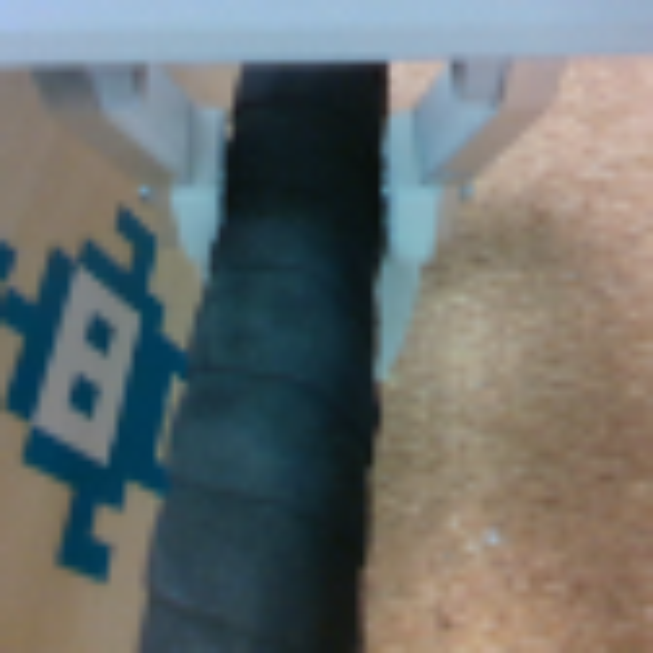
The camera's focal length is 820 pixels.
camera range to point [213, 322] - 139 millimeters
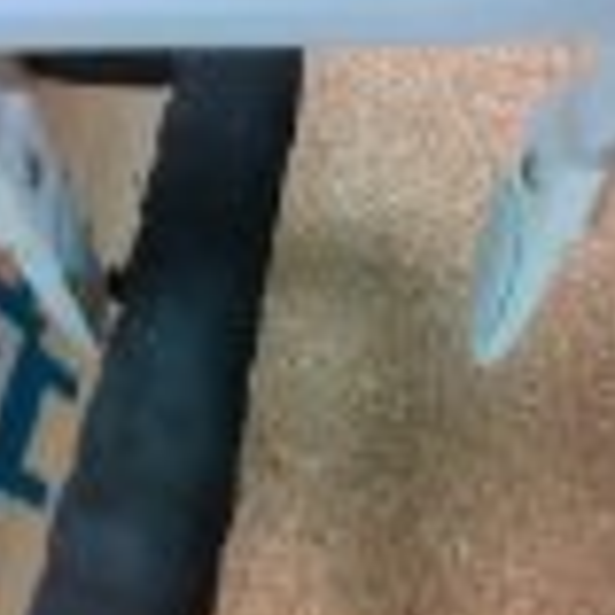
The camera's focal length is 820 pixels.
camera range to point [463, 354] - 309 millimeters
